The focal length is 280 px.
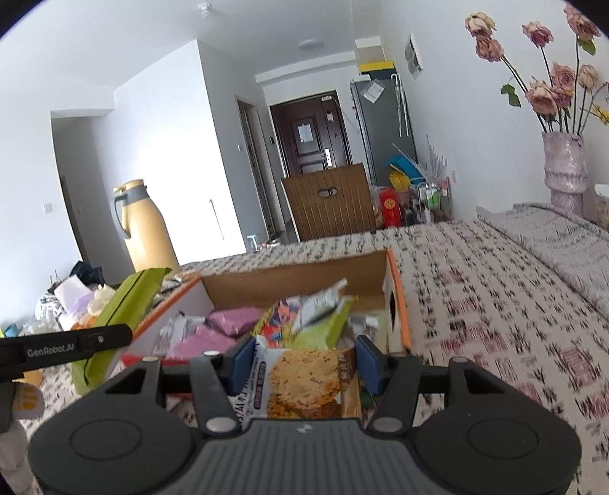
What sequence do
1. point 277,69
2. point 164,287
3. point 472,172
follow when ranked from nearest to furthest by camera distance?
point 164,287
point 472,172
point 277,69

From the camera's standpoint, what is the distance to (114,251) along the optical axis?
130.69 inches

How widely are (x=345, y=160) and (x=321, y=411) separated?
484.2cm

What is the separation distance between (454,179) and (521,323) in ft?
5.806

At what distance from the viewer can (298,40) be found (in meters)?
2.785

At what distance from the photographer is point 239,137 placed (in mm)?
3139

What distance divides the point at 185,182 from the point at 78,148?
6.812 feet

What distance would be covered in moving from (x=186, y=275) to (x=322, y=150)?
435.3 centimetres

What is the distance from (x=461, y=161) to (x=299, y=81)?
12.171ft

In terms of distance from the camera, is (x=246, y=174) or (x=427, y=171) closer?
(x=427, y=171)

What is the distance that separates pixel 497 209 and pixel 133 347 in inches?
58.20

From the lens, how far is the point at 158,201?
2.915 metres

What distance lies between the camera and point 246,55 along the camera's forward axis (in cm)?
295.1

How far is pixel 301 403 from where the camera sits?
0.108m

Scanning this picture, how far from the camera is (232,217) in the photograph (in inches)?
113.40

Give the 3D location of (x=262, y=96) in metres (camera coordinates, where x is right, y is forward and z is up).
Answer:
(-0.730, 4.051, 2.997)

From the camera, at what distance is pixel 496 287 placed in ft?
1.163

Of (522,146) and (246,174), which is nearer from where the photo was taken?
(522,146)

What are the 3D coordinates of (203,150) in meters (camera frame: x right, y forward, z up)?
(-1.060, 2.618, 1.302)

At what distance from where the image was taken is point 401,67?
2144 millimetres

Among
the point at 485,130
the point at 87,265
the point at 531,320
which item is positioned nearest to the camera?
the point at 531,320

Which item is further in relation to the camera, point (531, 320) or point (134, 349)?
point (134, 349)

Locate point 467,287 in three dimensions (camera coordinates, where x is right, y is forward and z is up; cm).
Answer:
(24.4, 37.7, -1.9)
